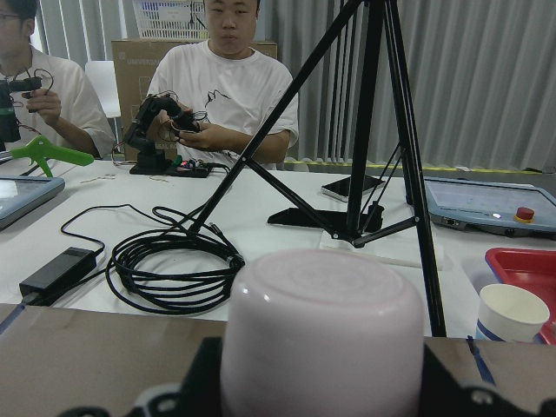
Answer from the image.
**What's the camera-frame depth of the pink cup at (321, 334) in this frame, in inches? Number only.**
4.0

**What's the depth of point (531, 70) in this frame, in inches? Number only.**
118.6

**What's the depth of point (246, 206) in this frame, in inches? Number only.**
34.6

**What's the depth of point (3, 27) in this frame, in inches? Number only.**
50.2

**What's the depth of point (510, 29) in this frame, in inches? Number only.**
114.5

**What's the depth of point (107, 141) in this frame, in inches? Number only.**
56.8

